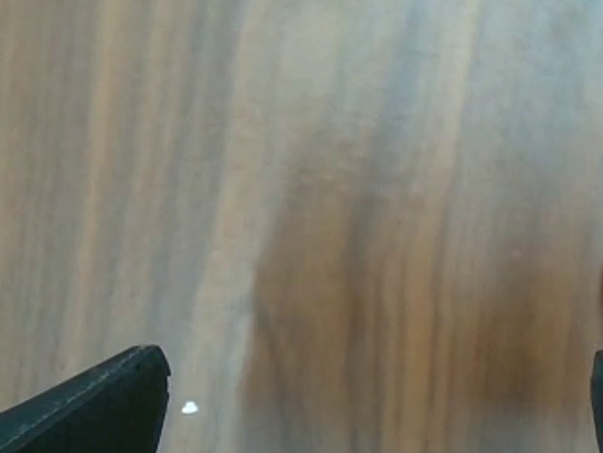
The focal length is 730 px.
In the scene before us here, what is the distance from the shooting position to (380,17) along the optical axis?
18.7cm

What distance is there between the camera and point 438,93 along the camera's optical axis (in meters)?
0.185

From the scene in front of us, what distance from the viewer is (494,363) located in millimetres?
185

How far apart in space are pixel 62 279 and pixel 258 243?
55 millimetres

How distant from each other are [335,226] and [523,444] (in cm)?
7.6

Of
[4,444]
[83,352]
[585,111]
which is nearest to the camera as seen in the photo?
[4,444]

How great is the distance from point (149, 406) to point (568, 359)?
0.104 meters

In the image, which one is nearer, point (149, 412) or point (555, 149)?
point (149, 412)

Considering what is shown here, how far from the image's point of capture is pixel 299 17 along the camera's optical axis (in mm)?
191

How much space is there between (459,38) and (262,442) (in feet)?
0.389

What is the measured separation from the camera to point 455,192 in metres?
0.185

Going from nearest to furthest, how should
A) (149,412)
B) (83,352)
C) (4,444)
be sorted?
(4,444) < (149,412) < (83,352)

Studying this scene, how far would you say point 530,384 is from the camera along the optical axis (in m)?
0.184

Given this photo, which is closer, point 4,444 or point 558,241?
point 4,444

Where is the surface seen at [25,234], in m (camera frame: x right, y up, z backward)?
(-0.073, -0.002, -0.211)

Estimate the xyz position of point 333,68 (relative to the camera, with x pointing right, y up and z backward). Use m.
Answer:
(0.009, 0.040, -0.190)

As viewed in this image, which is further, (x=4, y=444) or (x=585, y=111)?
(x=585, y=111)

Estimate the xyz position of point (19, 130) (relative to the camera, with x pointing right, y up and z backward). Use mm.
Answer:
(-74, 25, -210)

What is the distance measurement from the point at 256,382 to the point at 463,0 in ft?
0.371

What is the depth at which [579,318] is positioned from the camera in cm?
18.0

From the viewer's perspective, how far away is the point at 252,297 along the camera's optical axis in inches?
7.81

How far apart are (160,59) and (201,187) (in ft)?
0.114

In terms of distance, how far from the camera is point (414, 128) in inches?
7.34
